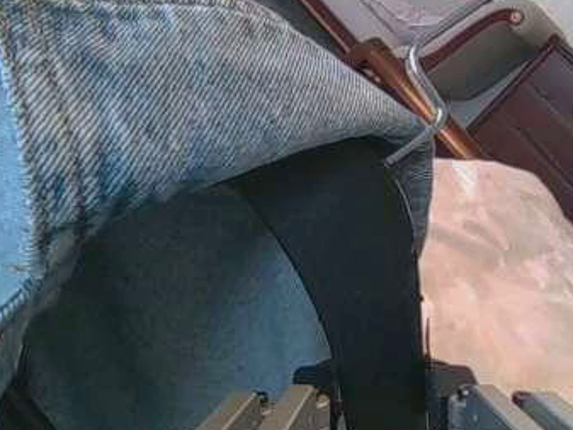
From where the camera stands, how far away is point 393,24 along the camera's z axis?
2.922 metres

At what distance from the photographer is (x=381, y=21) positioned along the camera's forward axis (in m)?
2.947

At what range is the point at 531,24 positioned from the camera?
8.626 ft

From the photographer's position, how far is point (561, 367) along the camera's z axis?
73.3cm

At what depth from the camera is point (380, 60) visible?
1.635 metres

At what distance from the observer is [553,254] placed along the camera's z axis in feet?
3.639

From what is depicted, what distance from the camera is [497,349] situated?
0.678m

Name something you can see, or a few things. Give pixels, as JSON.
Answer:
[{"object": "clothes hanger", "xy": [366, 264]}]

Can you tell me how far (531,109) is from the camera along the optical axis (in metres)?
2.816
